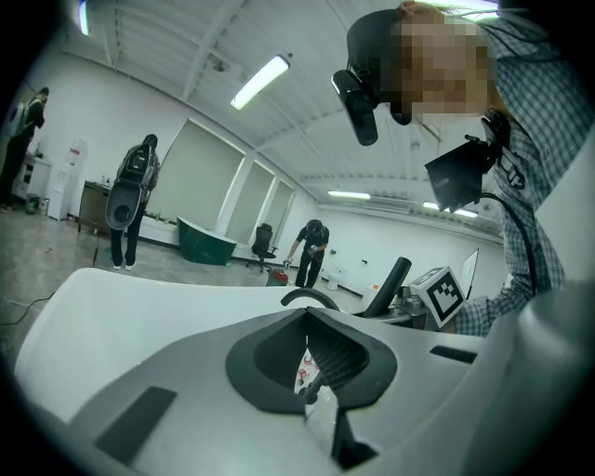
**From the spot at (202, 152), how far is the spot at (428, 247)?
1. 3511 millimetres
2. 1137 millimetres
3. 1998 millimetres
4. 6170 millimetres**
4

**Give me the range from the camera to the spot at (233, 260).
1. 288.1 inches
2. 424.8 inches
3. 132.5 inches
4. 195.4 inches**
3

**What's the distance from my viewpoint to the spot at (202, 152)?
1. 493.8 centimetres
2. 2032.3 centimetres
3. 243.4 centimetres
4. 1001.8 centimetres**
3

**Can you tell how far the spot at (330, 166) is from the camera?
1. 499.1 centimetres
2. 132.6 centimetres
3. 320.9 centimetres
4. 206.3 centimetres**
3

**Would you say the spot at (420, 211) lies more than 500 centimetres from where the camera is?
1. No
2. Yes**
1

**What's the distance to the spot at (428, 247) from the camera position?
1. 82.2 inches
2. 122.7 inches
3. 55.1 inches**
2

